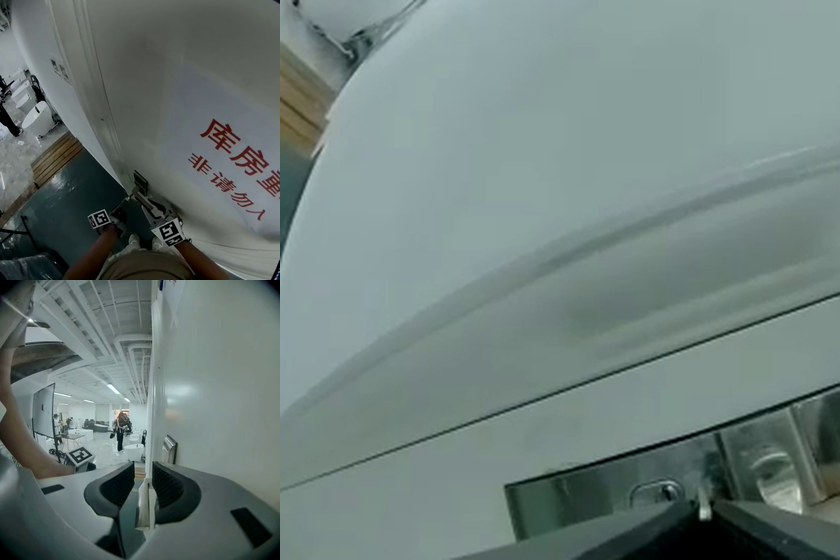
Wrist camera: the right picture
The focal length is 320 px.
The extra depth of point column 399, row 327 over the small keyhole @ column 659, row 493 is 0.184 meters.
In camera coordinates, point column 671, row 210 has a depth of 0.227 meters.
Point column 720, row 258 is at a depth of 0.205 meters.
